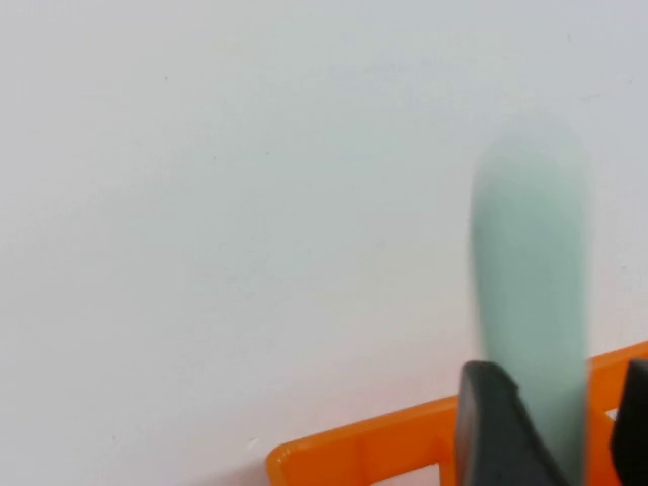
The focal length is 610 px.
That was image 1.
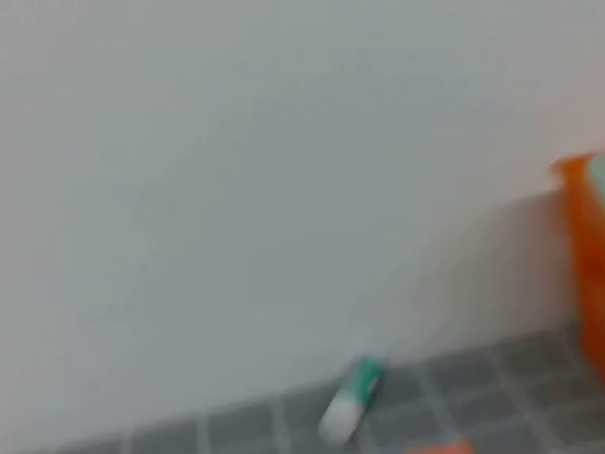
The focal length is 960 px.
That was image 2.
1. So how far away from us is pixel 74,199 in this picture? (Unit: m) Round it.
0.57 m
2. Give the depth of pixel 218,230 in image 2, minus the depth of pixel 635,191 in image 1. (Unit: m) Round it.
0.29 m
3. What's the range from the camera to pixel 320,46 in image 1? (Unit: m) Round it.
0.23 m
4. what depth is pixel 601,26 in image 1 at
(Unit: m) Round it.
0.27 m
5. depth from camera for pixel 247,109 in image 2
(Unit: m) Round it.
0.56 m
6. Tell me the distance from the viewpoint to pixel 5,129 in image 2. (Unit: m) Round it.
0.55 m
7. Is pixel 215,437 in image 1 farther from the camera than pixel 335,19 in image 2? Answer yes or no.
no
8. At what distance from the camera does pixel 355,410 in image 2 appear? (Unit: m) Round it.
0.57 m
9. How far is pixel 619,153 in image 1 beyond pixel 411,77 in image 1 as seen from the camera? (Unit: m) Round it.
0.04 m
